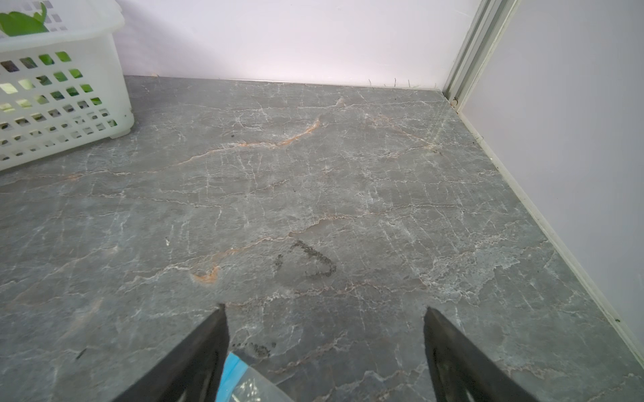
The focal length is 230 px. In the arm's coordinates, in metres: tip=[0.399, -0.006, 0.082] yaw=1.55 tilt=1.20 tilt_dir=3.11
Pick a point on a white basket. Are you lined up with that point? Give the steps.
White basket: at (59, 111)
Where the gripper would land if lowered straight down: (318, 353)
Gap right in the picture ~ -0.239 m
Gap up in the picture ~ 0.164 m
Picture right, in the arm's axes = (cos(yaw), sin(yaw)) = (cos(1.55), sin(1.55)) = (0.021, 1.000)
Picture up, in the arm's axes = (-sin(yaw), cos(yaw)) = (-1.000, 0.021)
Move = gap right * picture right + gap up * picture up = -0.239 * (0.021, 1.000) + 0.164 * (-1.000, 0.021) = (-0.169, -0.236) m
New position = tip + move = (0.399, -0.006) + (-0.169, -0.236) = (0.230, -0.242) m
Distance to move = sqrt((-0.169)**2 + (-0.236)**2) = 0.290 m
Lined up (within 0.02 m)? 0.290 >= 0.02, so no
